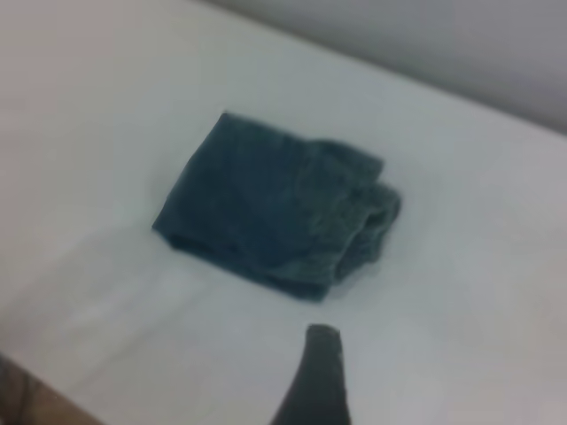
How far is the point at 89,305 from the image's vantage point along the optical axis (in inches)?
26.87

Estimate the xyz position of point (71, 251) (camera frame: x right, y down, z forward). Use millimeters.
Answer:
(-275, 46, 721)

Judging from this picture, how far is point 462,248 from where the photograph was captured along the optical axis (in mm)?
659

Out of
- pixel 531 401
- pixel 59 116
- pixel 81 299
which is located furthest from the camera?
pixel 59 116

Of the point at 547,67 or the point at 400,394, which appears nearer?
the point at 400,394

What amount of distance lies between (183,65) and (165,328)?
422 mm

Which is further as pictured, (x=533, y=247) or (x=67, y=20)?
(x=67, y=20)

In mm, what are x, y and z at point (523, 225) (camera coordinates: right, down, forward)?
(299, 10, 664)

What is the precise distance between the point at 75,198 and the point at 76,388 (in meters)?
0.263

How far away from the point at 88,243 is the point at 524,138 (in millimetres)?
596

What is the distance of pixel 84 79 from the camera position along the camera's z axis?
0.862m

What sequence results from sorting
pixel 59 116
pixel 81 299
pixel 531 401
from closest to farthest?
pixel 531 401, pixel 81 299, pixel 59 116

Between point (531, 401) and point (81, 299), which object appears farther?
point (81, 299)

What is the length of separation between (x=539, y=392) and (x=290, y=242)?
0.312 meters

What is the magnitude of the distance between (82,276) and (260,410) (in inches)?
11.38

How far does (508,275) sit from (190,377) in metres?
0.389

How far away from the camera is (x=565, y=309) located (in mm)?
615

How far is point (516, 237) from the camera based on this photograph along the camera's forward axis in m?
0.658

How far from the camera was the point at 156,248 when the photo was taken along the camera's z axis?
707mm

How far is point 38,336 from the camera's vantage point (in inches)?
26.47

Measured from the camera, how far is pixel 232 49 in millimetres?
853

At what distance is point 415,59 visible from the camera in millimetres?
823

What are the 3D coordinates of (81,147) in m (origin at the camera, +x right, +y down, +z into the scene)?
(-0.292, -0.103, 0.801)
